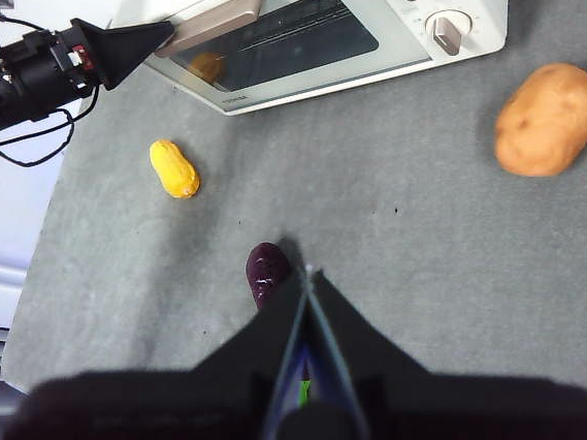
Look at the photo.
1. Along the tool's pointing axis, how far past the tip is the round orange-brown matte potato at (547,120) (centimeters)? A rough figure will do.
22
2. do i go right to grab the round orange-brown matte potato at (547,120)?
yes
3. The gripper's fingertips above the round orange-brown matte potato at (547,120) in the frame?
no
